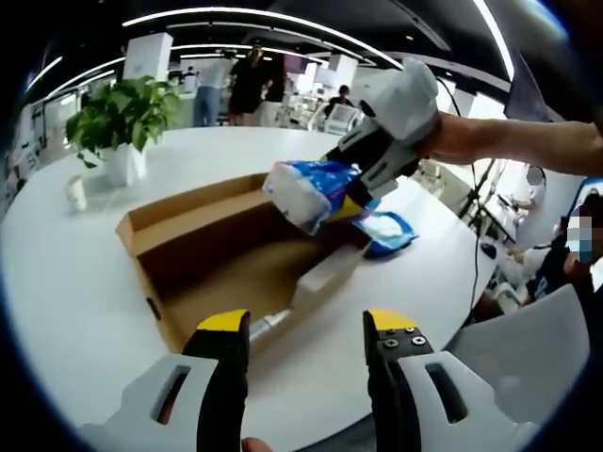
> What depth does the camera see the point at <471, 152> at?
Estimated at 15.3 centimeters.
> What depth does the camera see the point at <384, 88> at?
Estimated at 13.5 centimeters.
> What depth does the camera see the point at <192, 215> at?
Estimated at 31.7 centimeters.
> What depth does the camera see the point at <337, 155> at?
Estimated at 24.5 centimeters.
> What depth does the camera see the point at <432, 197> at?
Estimated at 78.2 centimeters.
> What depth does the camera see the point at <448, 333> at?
Estimated at 26.3 centimeters.
